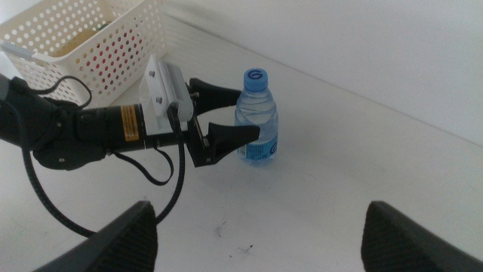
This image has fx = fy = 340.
- Determine whether the bottle seen at (255, 112) is within 720 millimeters of the end-effector fingertips.
- yep
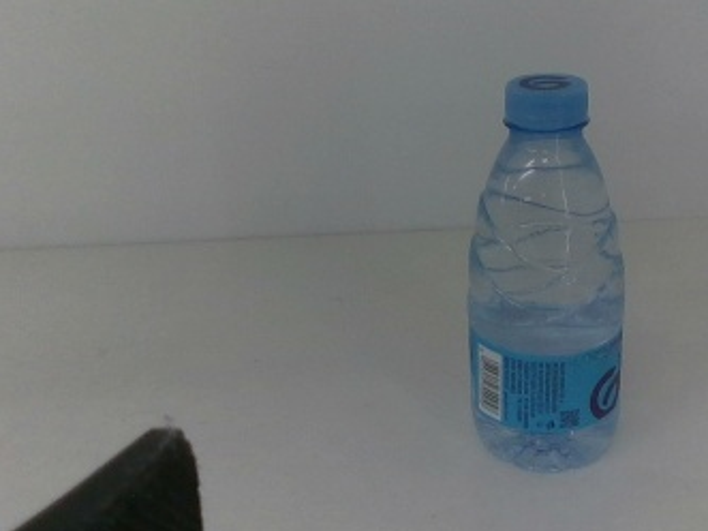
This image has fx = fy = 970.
- Determine whether the bottle seen at (544, 298) is within 400 millimeters of the end-effector fingertips.
- yep
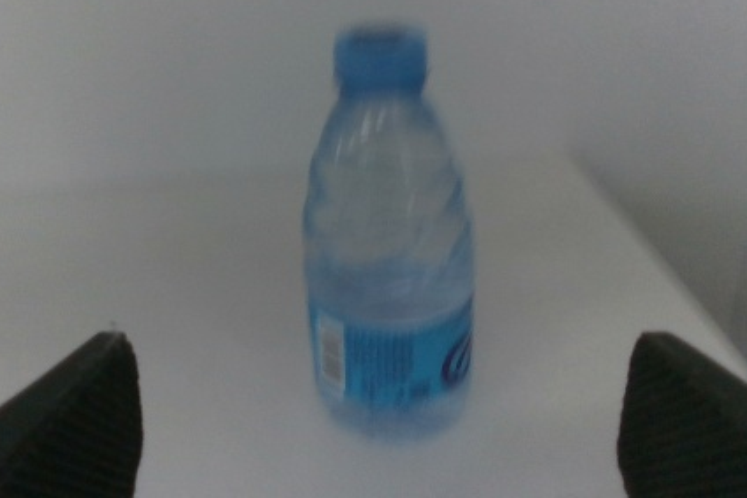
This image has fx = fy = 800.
- Determine whether the bottle seen at (370, 340) is within 400 millimeters of the end-effector fingertips.
- yep
